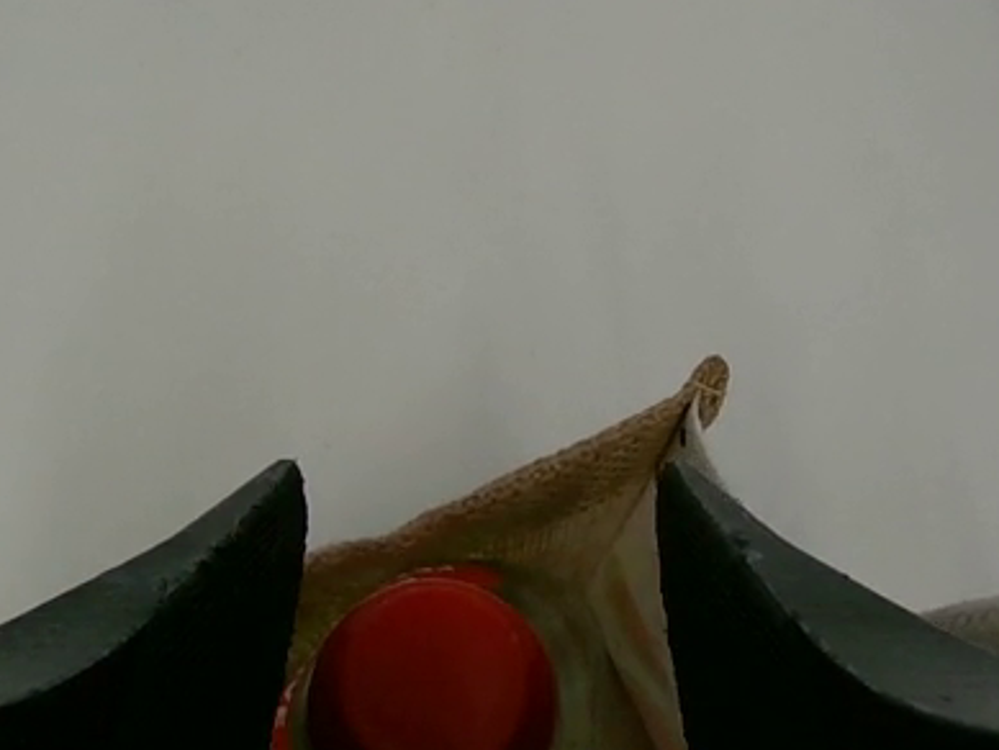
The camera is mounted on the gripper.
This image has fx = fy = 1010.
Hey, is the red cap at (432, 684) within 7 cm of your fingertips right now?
Yes.

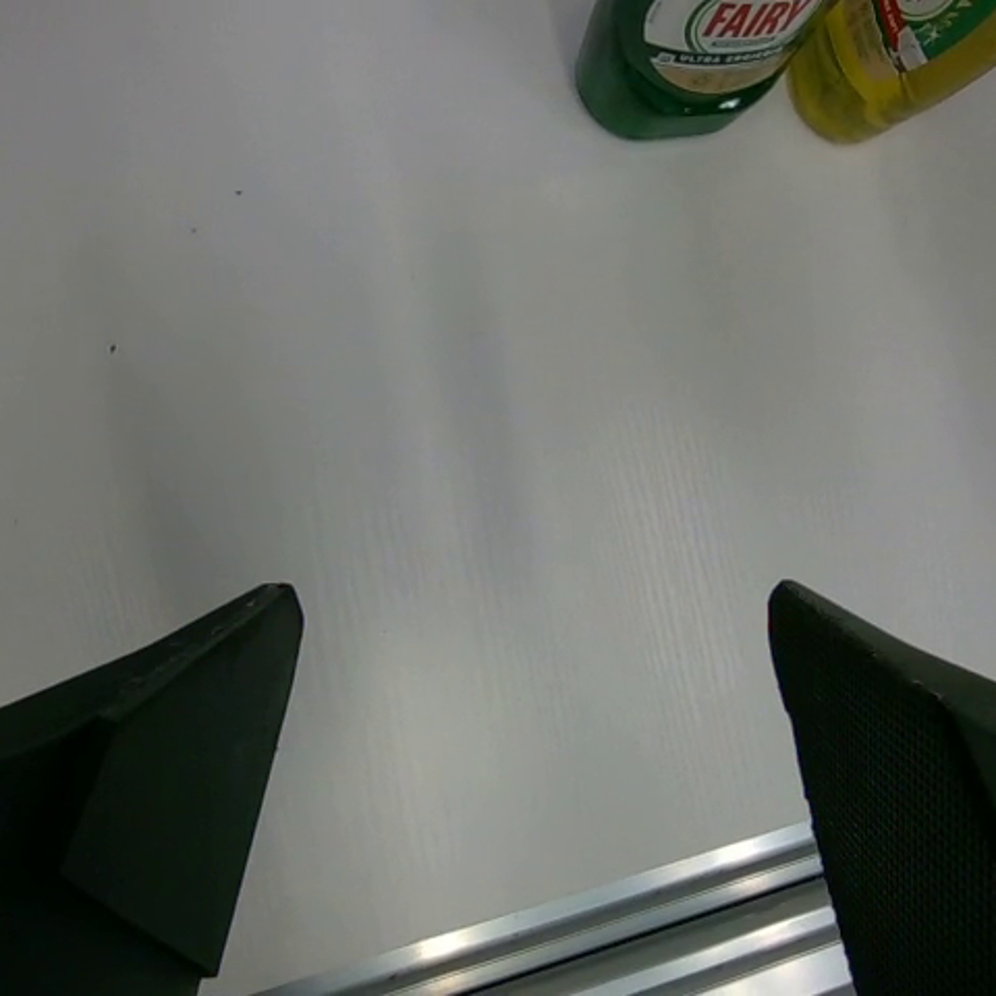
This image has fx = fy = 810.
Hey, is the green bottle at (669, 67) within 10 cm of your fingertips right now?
No.

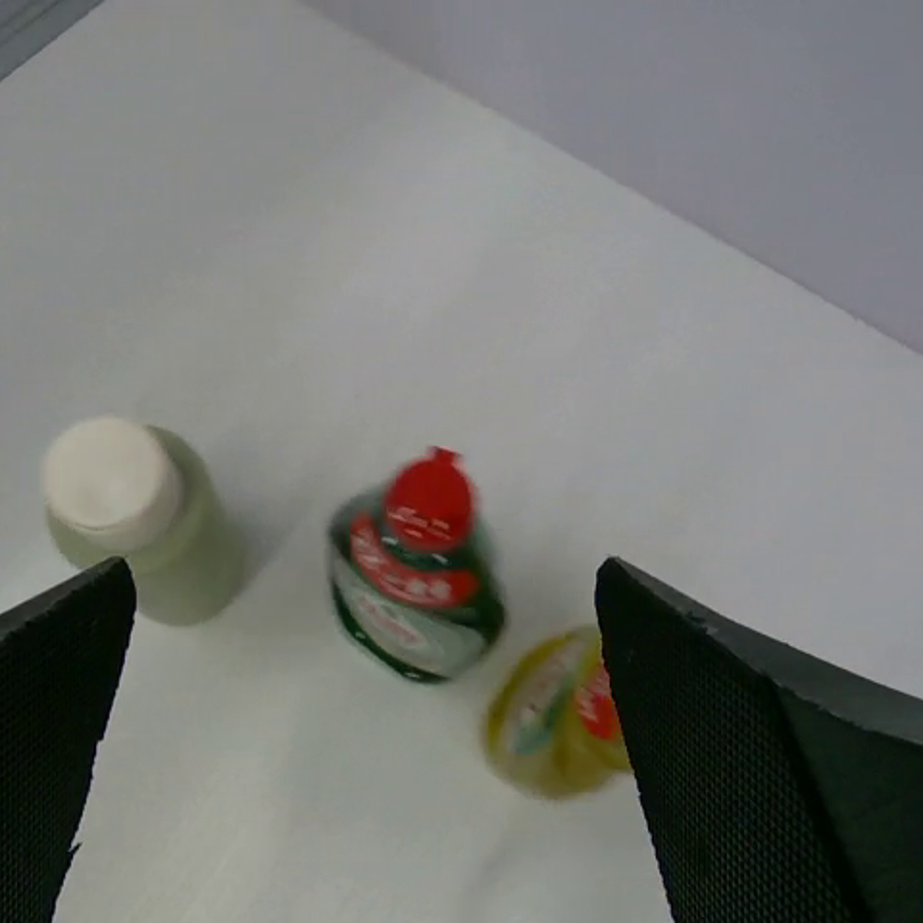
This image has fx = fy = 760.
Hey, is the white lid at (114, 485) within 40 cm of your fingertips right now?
Yes.

